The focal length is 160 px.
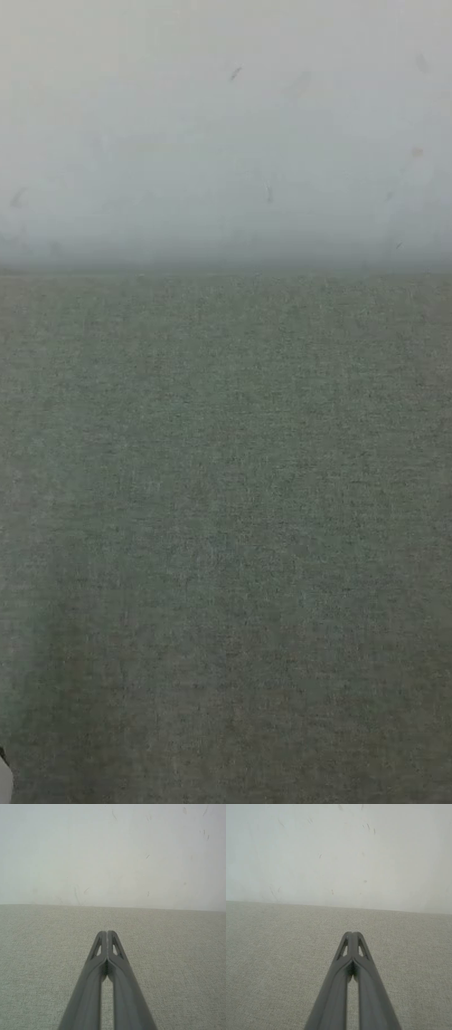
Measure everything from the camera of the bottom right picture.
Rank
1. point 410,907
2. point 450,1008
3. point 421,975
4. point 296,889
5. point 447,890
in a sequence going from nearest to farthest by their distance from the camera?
point 450,1008 < point 421,975 < point 447,890 < point 410,907 < point 296,889

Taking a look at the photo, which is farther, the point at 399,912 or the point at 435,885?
the point at 435,885

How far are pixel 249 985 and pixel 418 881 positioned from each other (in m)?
0.508

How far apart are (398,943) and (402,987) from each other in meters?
0.100

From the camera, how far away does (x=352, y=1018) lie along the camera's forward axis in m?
0.187

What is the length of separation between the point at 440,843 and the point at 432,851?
2.6 centimetres

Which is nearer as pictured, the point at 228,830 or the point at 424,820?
the point at 424,820

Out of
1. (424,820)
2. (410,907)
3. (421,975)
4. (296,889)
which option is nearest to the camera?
(421,975)

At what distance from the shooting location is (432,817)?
0.377 meters

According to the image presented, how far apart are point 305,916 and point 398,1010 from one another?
0.304 metres

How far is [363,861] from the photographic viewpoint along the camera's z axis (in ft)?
1.617

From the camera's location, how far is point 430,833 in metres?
0.398

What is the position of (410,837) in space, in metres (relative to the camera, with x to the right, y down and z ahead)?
(0.201, -0.227, 0.417)

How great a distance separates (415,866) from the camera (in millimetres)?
456

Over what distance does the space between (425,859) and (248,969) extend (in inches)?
20.22

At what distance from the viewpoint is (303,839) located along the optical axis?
509mm

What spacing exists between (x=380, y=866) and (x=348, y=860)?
107 millimetres

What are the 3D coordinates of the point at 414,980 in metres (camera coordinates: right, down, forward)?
(0.115, 0.097, 0.223)

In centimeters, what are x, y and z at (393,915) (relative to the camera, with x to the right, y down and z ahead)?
(14.3, -0.3, 39.9)

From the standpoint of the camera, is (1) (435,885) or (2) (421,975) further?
(1) (435,885)

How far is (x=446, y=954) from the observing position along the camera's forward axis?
0.863ft

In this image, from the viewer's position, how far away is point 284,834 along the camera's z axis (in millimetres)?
516

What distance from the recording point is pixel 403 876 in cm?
48.5
